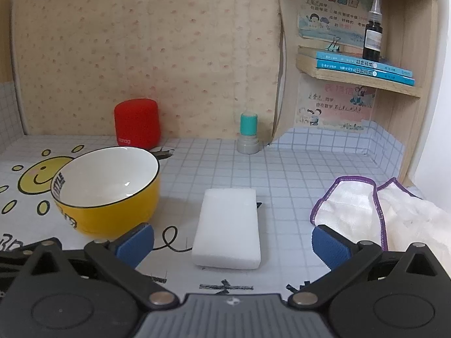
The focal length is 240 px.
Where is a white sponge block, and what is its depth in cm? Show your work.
Position in the image: (227, 234)
Endpoints: (197, 228), (258, 228)
Apparent size = 258 - 197 = 61 px
Actual size ≈ 5.8 cm
Distance = focal length · actual size / apparent size = 240 · 5.8 / 61 = 22.8 cm
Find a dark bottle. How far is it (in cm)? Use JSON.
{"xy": [373, 29], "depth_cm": 23.5}
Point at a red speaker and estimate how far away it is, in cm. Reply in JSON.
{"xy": [136, 118], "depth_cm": 36.5}
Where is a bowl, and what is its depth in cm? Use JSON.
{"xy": [107, 192], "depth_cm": 25.9}
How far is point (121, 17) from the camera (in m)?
0.33
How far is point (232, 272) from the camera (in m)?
0.20
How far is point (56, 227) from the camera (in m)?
0.23
